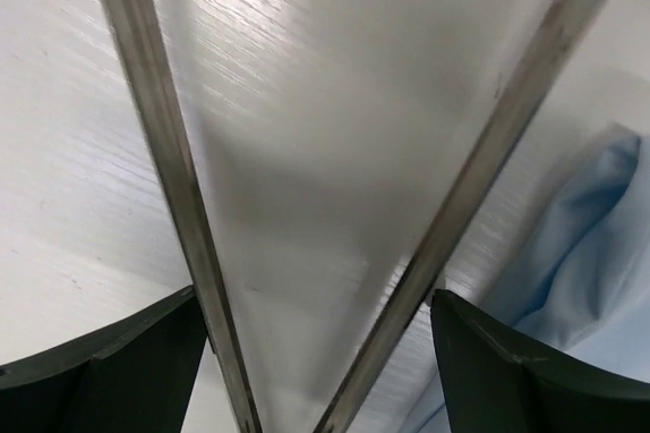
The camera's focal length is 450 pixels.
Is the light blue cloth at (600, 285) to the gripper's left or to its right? I'm going with right.
